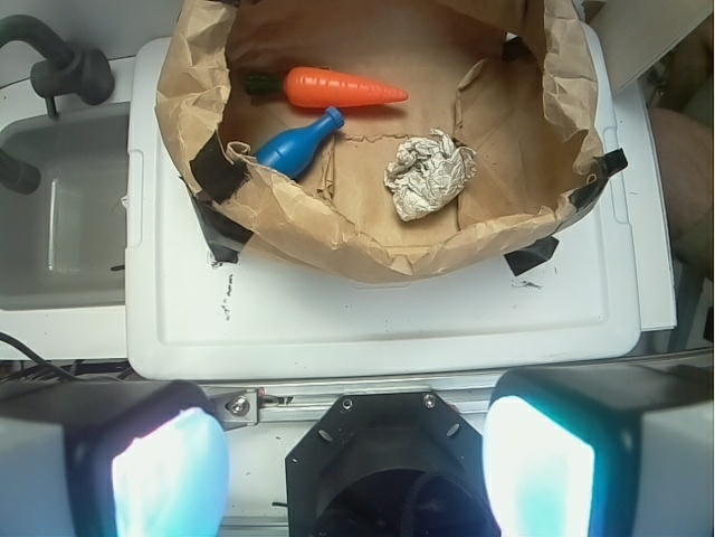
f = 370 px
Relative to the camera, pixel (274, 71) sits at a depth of 30 cm.
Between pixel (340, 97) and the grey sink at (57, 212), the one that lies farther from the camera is the grey sink at (57, 212).
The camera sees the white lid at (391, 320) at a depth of 29 cm.
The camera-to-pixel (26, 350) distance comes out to 30 cm.
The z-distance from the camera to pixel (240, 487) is 28 cm.
